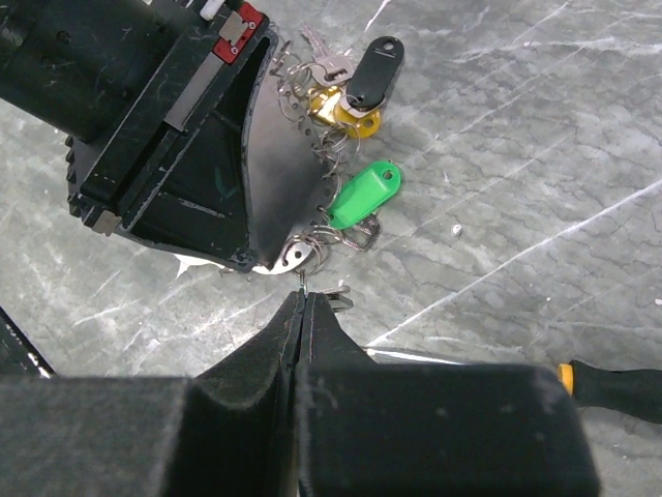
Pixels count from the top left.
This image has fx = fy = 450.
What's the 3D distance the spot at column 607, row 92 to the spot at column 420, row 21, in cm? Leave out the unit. 10.9
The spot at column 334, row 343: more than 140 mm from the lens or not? No
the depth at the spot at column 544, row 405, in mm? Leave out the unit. 32
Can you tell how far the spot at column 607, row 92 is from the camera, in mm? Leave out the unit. 230
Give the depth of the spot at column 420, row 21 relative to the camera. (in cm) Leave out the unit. 26.1
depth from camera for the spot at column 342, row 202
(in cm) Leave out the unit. 24.8
